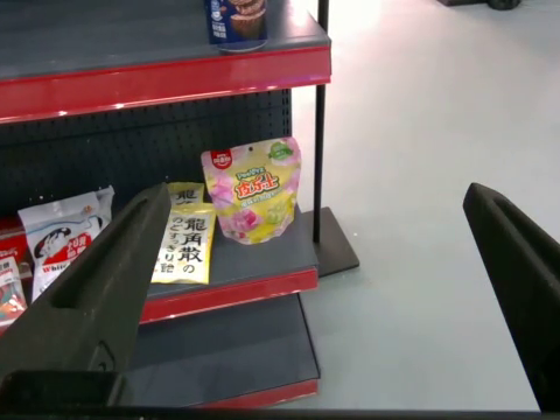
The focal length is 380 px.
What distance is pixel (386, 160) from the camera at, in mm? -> 1798 millimetres
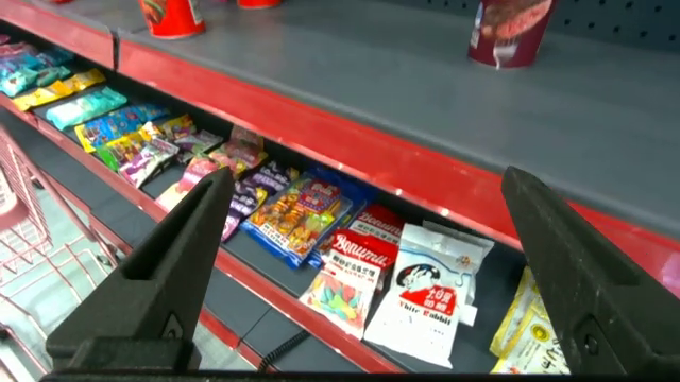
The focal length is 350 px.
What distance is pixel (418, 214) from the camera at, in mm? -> 741 millimetres
